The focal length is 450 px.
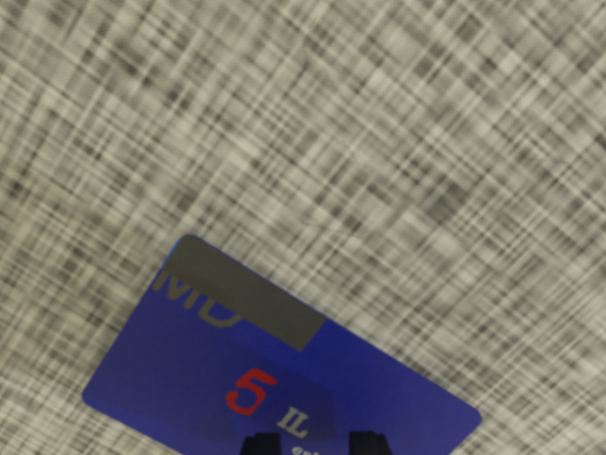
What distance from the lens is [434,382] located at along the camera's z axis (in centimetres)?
11.0

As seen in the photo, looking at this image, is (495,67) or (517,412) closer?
(495,67)

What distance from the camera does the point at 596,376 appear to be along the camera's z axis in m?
0.108

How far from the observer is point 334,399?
111 mm

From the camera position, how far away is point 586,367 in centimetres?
10.8

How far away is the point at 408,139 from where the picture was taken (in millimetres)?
91

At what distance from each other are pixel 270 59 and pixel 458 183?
0.045 metres

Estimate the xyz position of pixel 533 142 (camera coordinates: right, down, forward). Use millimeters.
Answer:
(46, -17, 91)

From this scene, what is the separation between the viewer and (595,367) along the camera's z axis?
0.353 ft

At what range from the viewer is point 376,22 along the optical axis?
0.084 meters

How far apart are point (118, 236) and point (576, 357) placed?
0.357 ft

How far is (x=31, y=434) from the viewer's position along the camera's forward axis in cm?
11.7

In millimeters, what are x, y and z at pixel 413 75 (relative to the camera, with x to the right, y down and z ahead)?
(21, -29, 87)

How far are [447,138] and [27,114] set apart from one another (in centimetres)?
8.4

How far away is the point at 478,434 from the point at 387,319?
0.041 metres

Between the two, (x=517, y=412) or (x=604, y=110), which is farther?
(x=517, y=412)

